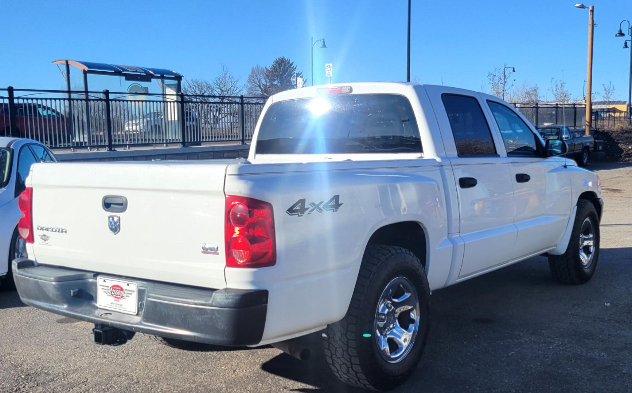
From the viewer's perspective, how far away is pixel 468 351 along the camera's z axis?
415cm

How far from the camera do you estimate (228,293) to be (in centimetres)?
275

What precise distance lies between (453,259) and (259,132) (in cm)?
204

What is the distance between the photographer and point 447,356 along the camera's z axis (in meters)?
4.06

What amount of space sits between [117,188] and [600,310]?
4.15 meters

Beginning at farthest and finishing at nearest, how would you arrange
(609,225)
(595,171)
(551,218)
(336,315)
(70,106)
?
1. (595,171)
2. (70,106)
3. (609,225)
4. (551,218)
5. (336,315)

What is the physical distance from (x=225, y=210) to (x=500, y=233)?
259 centimetres

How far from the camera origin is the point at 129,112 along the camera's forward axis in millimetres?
12867

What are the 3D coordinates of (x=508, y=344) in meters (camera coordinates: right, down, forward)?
(1.42, 1.09, 4.28)

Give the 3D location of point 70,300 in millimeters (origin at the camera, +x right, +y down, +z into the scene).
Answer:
(-1380, 587, 3262)

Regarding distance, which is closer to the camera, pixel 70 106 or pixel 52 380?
pixel 52 380

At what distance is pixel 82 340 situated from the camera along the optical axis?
177 inches

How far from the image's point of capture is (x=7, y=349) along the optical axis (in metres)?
4.32

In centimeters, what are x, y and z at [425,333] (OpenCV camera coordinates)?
(70, 88, 372)

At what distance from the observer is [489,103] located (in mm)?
4945

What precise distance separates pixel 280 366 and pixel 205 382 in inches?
21.5

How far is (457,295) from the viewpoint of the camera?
5594mm

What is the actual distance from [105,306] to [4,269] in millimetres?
3033

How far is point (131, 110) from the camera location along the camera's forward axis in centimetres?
1289

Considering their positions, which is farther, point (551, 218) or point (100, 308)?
point (551, 218)

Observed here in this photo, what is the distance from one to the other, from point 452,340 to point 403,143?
1.53 m

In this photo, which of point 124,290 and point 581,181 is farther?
point 581,181

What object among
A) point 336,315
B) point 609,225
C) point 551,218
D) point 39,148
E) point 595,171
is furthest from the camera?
point 595,171
